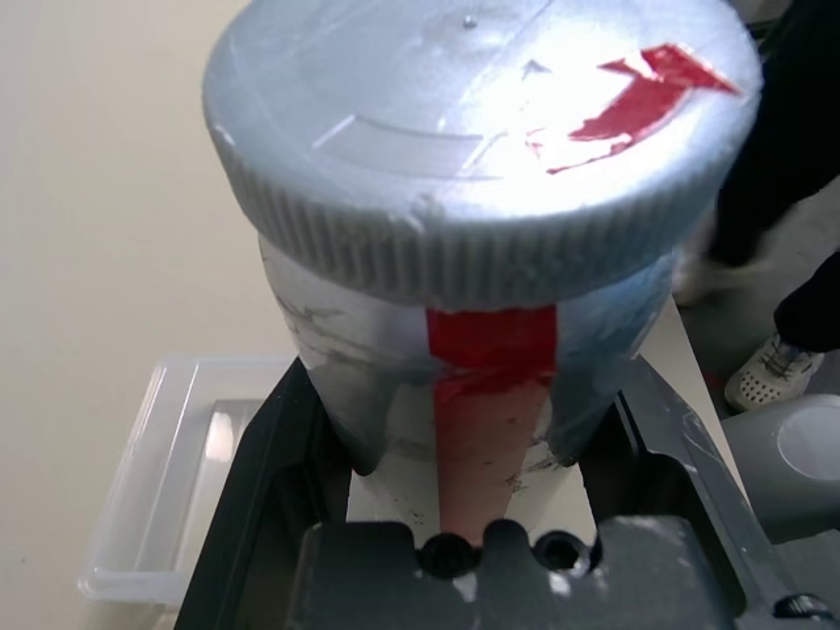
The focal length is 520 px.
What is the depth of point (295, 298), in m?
0.061
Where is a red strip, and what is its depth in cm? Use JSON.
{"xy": [491, 399], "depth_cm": 6.3}
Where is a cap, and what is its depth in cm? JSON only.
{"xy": [453, 154], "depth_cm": 4.5}
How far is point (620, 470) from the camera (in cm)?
8.3
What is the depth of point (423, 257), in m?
0.045
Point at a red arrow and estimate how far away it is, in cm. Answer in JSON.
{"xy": [666, 72], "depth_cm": 4.9}
